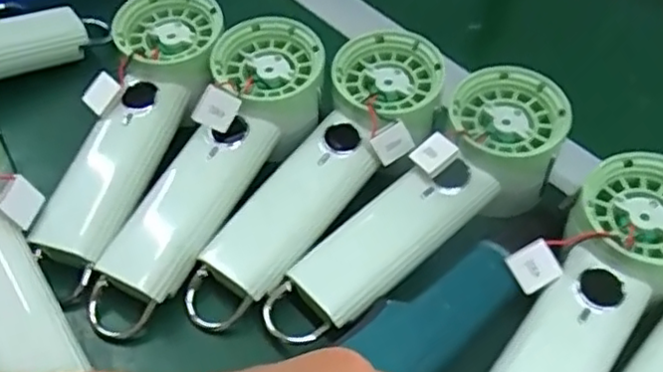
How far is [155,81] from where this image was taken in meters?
0.384

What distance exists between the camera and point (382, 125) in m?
0.356

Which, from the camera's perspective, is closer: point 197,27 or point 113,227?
point 113,227

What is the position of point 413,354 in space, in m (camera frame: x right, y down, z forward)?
(0.037, 0.076, 0.299)

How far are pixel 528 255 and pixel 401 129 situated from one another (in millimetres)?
91

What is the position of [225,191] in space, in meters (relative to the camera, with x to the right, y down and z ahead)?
(-0.056, 0.003, 0.350)

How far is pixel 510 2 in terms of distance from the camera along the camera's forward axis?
34.99 inches

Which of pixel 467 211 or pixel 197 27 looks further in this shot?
pixel 197 27

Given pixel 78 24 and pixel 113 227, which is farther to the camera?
pixel 78 24

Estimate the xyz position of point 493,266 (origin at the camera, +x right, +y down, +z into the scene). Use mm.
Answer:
(78, 39, 322)

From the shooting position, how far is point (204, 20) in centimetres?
40.3

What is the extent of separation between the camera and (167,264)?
0.323 meters

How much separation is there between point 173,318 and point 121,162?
88 millimetres

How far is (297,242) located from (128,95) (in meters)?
0.131

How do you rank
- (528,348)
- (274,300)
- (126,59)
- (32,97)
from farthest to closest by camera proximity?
(32,97) > (126,59) > (274,300) > (528,348)

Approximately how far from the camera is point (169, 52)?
391mm

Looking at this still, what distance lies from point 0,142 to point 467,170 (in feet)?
0.796

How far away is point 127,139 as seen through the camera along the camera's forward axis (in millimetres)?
362

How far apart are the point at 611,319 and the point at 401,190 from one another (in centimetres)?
11.7

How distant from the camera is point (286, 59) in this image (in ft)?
1.259

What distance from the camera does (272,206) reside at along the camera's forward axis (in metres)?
0.349

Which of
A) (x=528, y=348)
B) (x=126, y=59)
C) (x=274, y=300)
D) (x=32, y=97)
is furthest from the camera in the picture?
(x=32, y=97)

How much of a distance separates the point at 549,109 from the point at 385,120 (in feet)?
0.291
